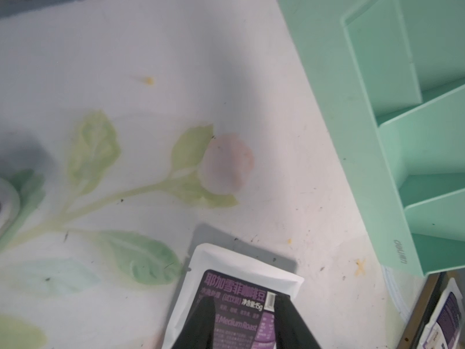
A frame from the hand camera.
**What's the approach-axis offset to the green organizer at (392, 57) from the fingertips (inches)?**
4.4 inches forward.

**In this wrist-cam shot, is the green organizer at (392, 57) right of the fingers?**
yes

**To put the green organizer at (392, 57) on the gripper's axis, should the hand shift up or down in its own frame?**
Up.

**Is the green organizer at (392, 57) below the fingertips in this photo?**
No.

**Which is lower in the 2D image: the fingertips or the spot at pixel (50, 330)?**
The spot at pixel (50, 330).

